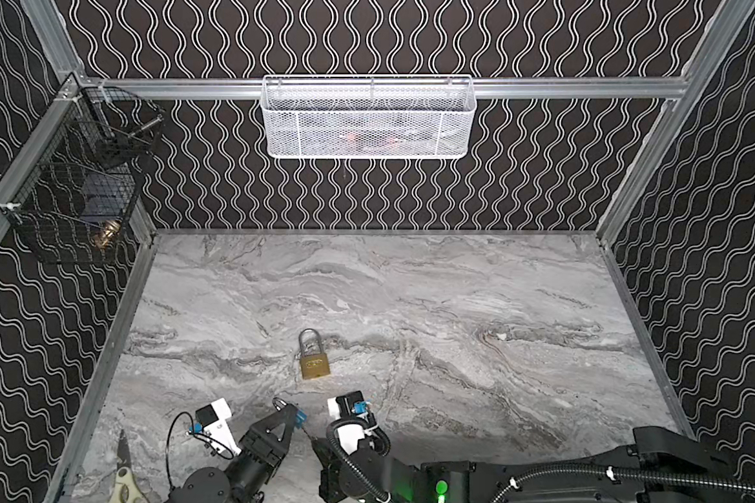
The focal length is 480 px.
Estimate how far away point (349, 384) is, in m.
0.972
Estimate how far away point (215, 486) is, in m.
0.593
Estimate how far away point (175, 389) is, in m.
0.959
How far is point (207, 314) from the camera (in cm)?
107.8
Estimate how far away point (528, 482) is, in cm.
50.8
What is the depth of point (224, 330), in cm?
105.0
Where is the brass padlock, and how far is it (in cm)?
(312, 364), 98.2 cm
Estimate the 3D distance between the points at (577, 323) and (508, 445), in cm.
34.0
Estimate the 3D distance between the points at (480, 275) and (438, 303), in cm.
13.7
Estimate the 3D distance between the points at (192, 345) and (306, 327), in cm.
24.4
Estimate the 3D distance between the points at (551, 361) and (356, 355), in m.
0.406
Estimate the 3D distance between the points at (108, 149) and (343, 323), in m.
0.593
